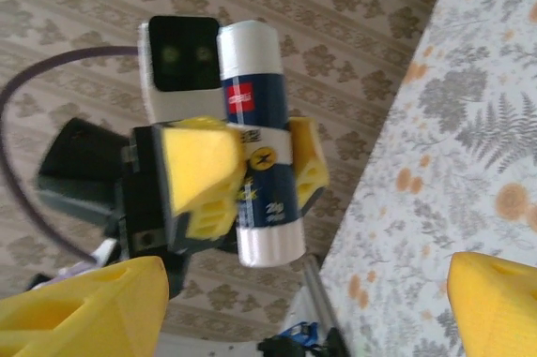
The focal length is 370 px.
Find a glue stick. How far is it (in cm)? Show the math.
Pixel: (269, 220)
Opposite edges: (249, 20), (273, 265)
Span in pixels = sqrt((273 - 249)^2 + (265 - 20)^2) = 246 px
Actual span ≈ 9.1 cm
Depth = focal length * actual span / span in pixels = 370 * 9.1 / 246 = 13.7 cm
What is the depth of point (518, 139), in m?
0.41
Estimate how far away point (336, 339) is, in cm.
59.8
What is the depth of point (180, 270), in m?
0.27
